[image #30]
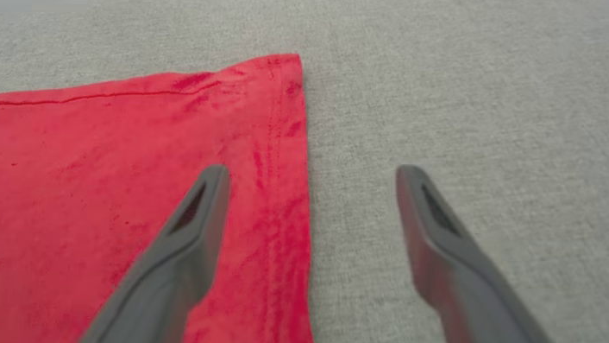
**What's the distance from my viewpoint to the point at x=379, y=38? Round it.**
~26 centimetres

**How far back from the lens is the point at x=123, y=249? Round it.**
~17 centimetres

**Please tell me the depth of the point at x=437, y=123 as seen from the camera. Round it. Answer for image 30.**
~21 centimetres

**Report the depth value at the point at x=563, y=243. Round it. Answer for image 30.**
~16 centimetres

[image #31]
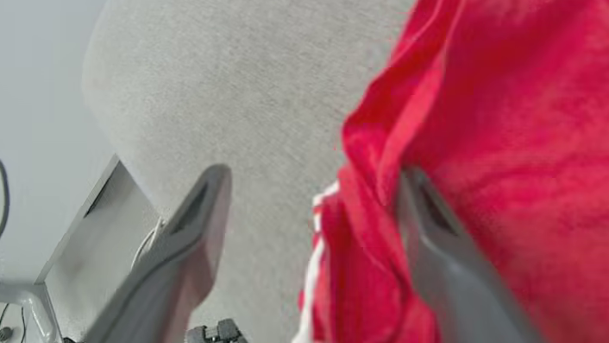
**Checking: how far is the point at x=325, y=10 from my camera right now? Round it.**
~22 centimetres

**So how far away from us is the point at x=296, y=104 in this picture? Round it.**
~22 centimetres

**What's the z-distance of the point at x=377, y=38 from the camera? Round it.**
~19 centimetres

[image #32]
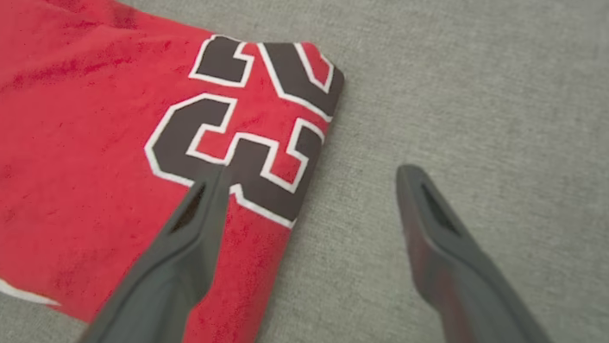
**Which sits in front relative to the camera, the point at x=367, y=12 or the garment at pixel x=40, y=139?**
The garment at pixel x=40, y=139

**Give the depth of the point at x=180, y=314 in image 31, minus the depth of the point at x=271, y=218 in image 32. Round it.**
-9 centimetres

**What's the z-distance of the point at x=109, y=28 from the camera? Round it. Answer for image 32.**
~21 centimetres

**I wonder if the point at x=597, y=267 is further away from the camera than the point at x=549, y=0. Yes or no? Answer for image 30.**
No

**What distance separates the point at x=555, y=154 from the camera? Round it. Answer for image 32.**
~19 centimetres

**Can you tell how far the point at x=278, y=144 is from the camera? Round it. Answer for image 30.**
~20 centimetres

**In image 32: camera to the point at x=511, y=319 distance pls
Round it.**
~7 centimetres

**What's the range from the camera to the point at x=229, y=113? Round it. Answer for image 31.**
~25 centimetres

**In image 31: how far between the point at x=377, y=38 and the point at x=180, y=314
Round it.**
~16 centimetres

